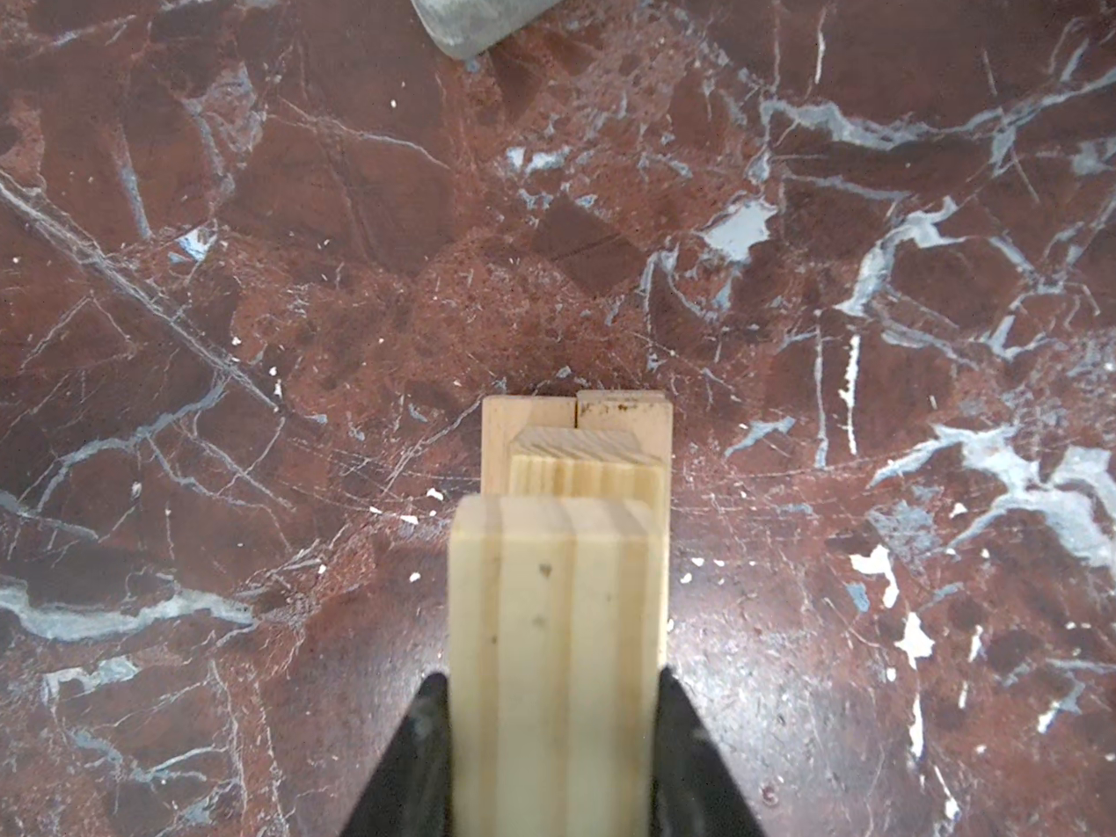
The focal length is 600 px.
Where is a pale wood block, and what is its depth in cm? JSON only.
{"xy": [550, 562], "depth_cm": 8.2}
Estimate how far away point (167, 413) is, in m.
0.20
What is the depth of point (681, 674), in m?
0.18
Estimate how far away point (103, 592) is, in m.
0.20
